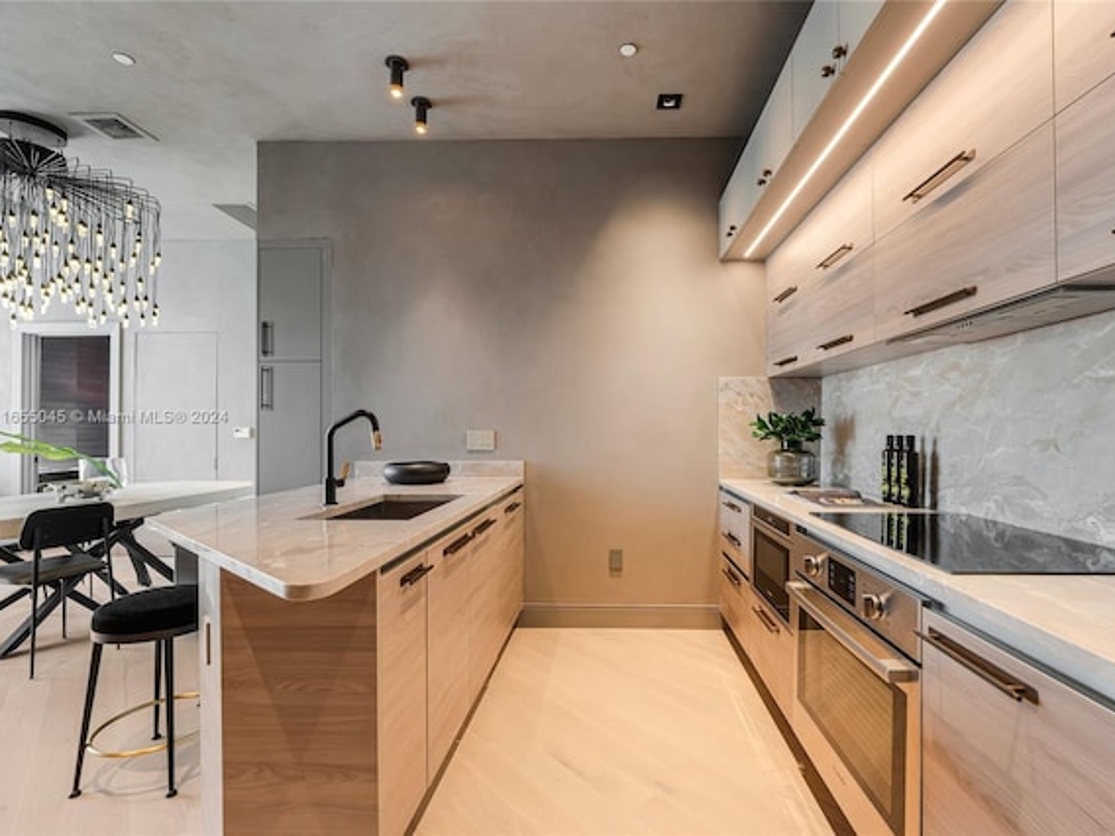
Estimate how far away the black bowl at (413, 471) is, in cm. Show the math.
Opposite edges: (383, 472), (450, 472)
Real span: about 34.8 cm
Apparent span = 450 - 383 = 67 px
Focal length: about 540 px
Depth = focal length * real span / apparent span = 540 * 34.8 / 67 = 280.5 cm
